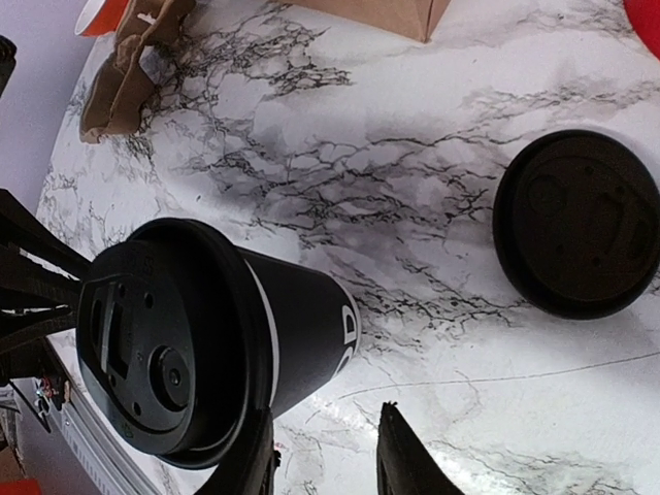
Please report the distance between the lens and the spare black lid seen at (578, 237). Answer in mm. Somewhere near 123mm.
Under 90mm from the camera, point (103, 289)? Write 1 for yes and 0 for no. 0
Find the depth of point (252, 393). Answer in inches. The depth is 3.5in.
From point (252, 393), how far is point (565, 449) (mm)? About 161mm.
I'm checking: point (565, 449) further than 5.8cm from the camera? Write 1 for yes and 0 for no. 1
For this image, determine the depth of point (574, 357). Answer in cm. Its depth is about 13.6cm.
